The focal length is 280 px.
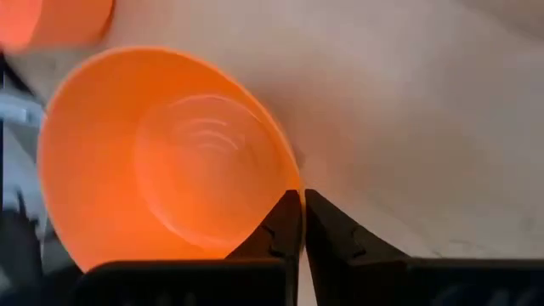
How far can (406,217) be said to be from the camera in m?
0.122

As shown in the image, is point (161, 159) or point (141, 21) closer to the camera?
point (161, 159)

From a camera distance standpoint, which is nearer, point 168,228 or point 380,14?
point 380,14

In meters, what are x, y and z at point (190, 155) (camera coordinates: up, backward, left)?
(-0.001, -0.145, 0.044)

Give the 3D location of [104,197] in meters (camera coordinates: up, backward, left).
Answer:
(-0.023, -0.141, 0.088)

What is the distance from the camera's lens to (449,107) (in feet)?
0.348

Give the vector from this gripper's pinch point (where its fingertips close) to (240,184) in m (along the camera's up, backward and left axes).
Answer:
(0.003, -0.031, 0.028)

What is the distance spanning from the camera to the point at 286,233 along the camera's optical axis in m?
0.069

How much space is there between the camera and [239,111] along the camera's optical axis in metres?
0.131

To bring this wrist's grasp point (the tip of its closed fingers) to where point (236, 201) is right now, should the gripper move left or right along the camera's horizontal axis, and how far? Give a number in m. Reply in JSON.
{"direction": "left", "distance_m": 0.030}

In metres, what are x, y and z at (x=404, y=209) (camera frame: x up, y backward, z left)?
(-0.025, -0.122, -0.058)

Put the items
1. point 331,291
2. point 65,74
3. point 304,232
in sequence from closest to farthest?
point 331,291 → point 304,232 → point 65,74

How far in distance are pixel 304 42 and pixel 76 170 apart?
5.00 inches

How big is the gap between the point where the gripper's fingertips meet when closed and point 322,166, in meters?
0.034

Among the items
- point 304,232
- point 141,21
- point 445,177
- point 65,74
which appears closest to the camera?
point 304,232

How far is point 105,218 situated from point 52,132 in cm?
4.8

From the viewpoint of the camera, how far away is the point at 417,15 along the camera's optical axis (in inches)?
4.15

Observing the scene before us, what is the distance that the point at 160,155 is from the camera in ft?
0.481

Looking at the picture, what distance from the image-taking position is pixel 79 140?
0.430 ft

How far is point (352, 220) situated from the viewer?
0.077m

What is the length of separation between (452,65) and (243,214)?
113mm

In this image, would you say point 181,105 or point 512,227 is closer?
point 512,227

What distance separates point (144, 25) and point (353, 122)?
0.153 metres

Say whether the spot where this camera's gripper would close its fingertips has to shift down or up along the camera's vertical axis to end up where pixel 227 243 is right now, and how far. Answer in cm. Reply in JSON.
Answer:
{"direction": "down", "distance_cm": 2.9}

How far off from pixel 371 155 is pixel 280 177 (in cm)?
4.3

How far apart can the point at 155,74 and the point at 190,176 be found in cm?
5.4

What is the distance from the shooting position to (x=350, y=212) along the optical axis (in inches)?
5.30
